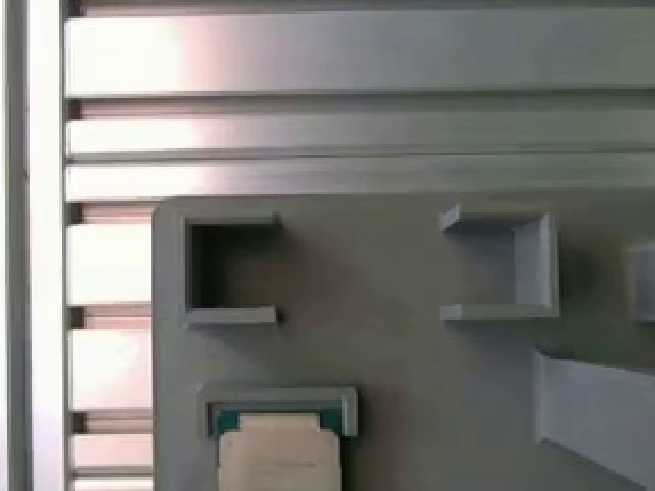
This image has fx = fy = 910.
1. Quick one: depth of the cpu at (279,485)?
31.5 centimetres from the camera.
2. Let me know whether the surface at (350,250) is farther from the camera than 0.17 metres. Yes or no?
Yes
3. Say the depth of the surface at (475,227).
The depth is 32.6 centimetres.
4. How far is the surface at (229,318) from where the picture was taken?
29.6 centimetres or so.
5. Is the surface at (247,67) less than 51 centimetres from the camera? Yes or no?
Yes
